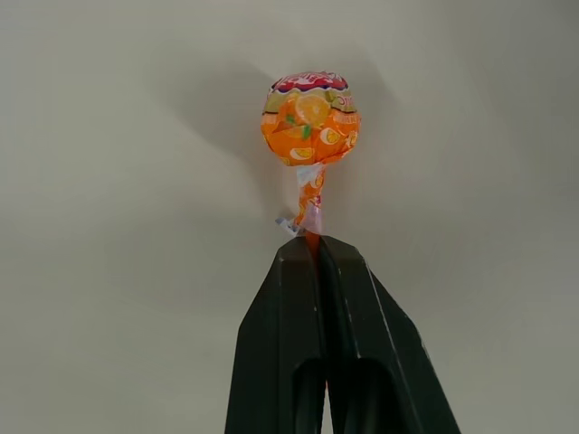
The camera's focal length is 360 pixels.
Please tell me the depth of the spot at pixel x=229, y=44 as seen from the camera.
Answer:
approx. 0.099 meters
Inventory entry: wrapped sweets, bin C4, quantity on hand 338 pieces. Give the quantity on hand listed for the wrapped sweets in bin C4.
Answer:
The quantity on hand is 338 pieces.
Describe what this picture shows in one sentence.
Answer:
A black gripper holds a lollipop in a colourful orange wrapper by its stick end, in front of a plain pale surface.
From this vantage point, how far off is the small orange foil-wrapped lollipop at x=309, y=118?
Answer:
approx. 0.088 meters
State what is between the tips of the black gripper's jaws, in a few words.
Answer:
the lollipop's stick end
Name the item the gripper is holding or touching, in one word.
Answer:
Lollipop
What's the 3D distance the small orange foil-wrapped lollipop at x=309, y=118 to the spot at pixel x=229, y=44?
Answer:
approx. 0.034 meters
